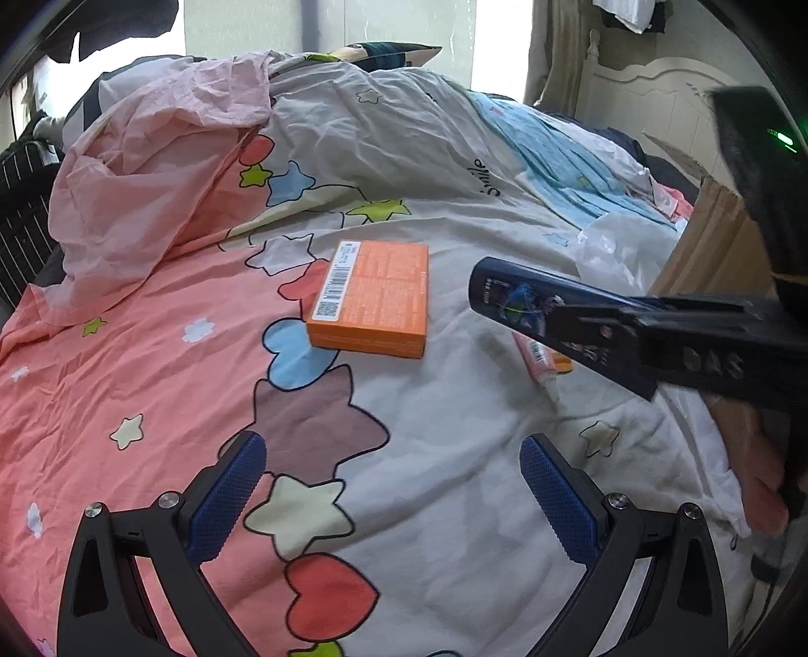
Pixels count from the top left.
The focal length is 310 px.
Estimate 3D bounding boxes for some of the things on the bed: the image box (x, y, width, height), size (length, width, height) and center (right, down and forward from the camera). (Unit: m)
1. orange box: [307, 241, 122, 117], [0.095, 0.073, 0.026], [-0.021, -0.025, 0.224] m

